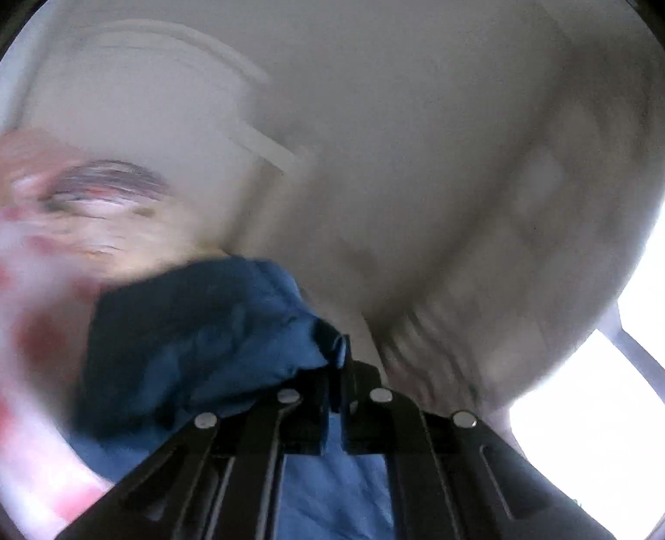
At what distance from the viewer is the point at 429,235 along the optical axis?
1.068 m

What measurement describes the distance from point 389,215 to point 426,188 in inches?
7.37

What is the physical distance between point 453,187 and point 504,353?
672 millimetres

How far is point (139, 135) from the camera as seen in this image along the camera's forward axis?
70.3cm

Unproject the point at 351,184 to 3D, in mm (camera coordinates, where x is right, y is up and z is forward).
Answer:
(68, 311, 937)

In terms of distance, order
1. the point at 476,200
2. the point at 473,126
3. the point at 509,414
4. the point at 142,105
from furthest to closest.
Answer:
the point at 476,200
the point at 473,126
the point at 142,105
the point at 509,414

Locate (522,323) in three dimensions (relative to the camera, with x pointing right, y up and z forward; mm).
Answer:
(577, -158, 656)

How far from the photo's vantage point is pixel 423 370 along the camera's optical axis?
0.897 metres

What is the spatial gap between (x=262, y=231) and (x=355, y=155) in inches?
17.09

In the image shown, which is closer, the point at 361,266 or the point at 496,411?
the point at 496,411

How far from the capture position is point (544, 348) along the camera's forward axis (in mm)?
528

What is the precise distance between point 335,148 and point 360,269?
0.493 meters

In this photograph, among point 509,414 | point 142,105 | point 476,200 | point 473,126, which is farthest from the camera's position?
point 476,200

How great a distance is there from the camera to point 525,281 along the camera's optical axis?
2.332 ft

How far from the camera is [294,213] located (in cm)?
95.2

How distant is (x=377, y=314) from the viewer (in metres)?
1.217

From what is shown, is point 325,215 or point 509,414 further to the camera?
point 325,215

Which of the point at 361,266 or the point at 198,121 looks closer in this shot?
the point at 198,121

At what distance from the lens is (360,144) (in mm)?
875

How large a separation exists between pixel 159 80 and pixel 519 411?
160.5cm

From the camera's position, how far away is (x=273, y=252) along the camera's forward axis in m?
1.006

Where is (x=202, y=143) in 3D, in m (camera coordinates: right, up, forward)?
(-0.452, 0.443, 0.781)

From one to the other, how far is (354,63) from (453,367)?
3.676 ft
